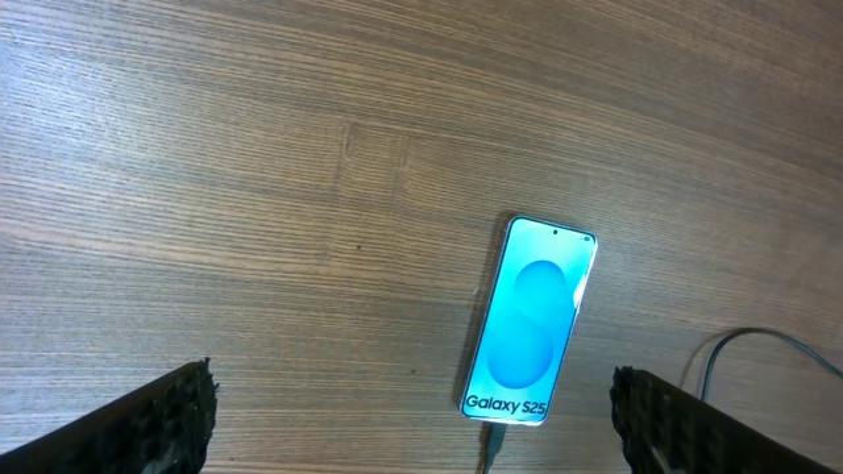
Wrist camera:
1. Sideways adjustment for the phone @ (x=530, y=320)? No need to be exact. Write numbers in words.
Right eight centimetres
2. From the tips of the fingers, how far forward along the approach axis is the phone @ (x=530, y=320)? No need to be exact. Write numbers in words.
Seventeen centimetres
